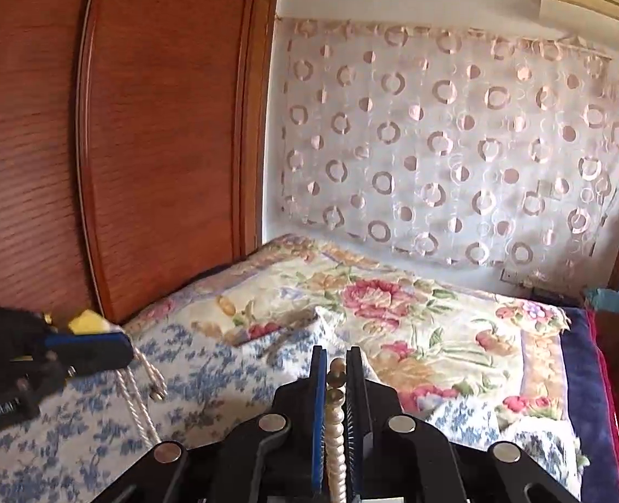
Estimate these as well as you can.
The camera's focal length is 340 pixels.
I want to know how far the point at (211, 407) is from the point at (319, 395). [cm] Format: JSON
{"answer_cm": 36.5}
Can you tell how far the point at (67, 410) is from the camera (cm)? Format: JSON
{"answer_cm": 33.9}
Which one is deeper in the image, the point at (507, 30) or the point at (205, 318)? Format: JSON
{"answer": "point at (507, 30)"}
